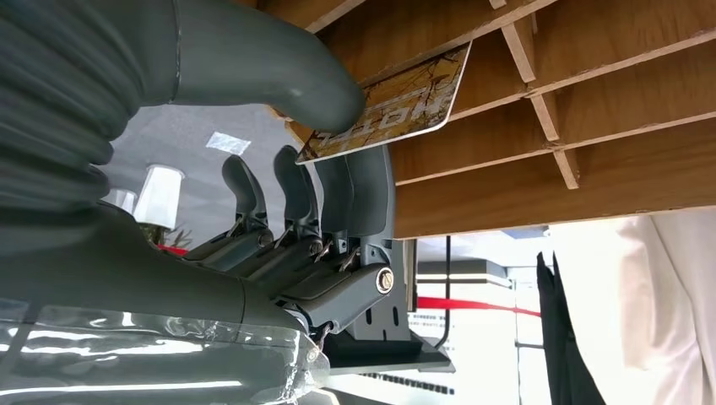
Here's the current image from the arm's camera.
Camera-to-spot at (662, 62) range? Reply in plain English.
Somewhere near 12.6 cm.
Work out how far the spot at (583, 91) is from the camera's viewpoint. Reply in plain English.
14.3 cm from the camera.
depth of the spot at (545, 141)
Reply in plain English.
Roughly 15.0 cm from the viewpoint.
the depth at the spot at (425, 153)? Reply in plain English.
Looks like 20.2 cm.
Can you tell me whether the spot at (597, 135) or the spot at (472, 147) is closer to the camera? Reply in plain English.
Closer: the spot at (597, 135)
